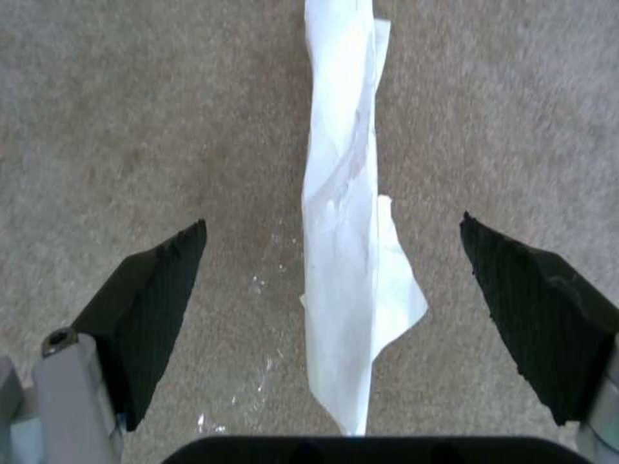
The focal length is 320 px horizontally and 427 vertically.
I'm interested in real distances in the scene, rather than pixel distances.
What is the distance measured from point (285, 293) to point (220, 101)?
124 millimetres

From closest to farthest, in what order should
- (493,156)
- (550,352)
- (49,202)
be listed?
1. (550,352)
2. (49,202)
3. (493,156)

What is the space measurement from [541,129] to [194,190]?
31.1 centimetres

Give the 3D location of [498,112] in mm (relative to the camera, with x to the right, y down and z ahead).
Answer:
(171, -83, 287)

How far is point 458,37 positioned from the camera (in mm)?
290

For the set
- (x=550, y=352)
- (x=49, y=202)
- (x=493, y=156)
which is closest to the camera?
(x=550, y=352)

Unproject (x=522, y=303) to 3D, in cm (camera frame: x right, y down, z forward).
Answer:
(6.3, 1.6, 9.3)

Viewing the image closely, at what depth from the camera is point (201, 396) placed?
229mm

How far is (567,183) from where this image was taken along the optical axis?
286 millimetres

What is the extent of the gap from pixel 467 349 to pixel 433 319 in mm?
34

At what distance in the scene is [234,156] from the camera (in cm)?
24.3

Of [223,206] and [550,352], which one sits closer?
[550,352]

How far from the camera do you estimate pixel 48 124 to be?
0.230 m

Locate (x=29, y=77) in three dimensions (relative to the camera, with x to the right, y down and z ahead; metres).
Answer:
(-0.211, -0.087, 0.234)

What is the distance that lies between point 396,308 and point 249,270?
0.115 metres

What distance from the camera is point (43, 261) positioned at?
0.717 feet

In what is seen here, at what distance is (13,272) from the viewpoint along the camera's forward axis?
0.218 meters

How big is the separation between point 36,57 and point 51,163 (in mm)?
64

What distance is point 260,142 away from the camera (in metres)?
0.248

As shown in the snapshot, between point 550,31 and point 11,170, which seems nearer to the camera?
point 11,170

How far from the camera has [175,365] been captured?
0.227 metres

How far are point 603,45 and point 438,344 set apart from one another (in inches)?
10.54

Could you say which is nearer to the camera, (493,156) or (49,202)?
(49,202)
